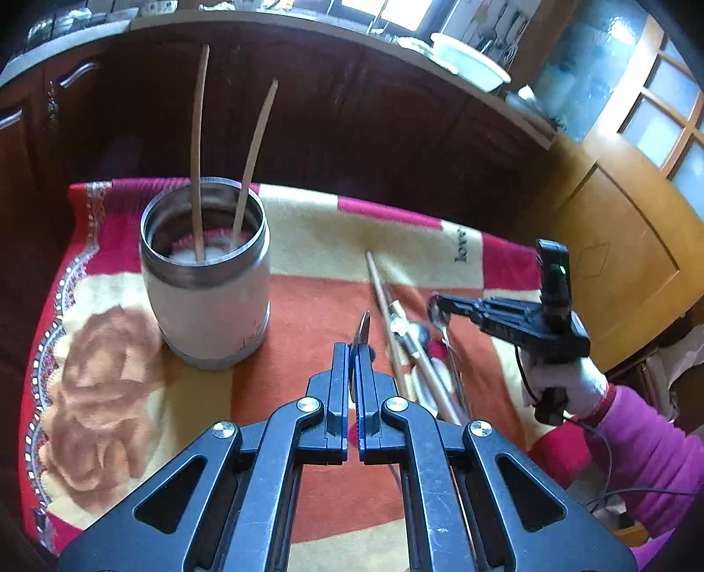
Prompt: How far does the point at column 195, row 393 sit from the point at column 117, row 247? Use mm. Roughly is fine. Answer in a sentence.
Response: My estimate is 194 millimetres.

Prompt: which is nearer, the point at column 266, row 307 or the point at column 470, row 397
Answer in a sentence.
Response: The nearer one is the point at column 266, row 307.

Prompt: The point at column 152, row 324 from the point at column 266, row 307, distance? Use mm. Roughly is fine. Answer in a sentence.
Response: I get 120 millimetres.

